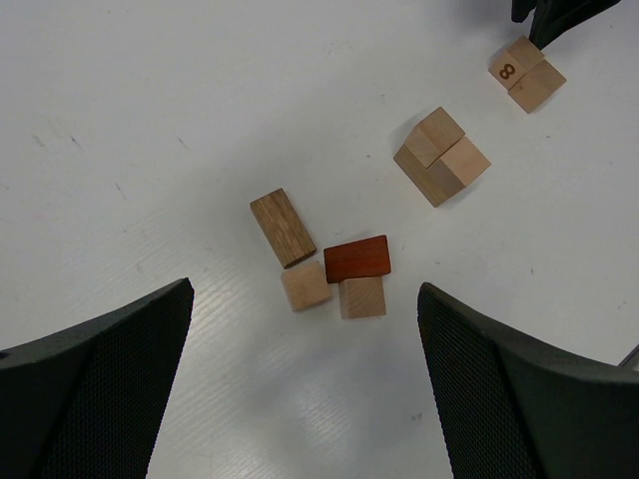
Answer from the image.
**Question:** Would the robot find the tan cube located at (307, 288) narrow enough for its fingers, which open to 5 cm?
**Answer:** yep

**Question:** What is the camera-frame offset (left/right, up/down, forward/back) of the reddish-brown block located at (364, 258) relative to the tan cube located at (307, 288)?
**Answer:** right 4.4 cm, then up 2.2 cm, then forward 1.0 cm

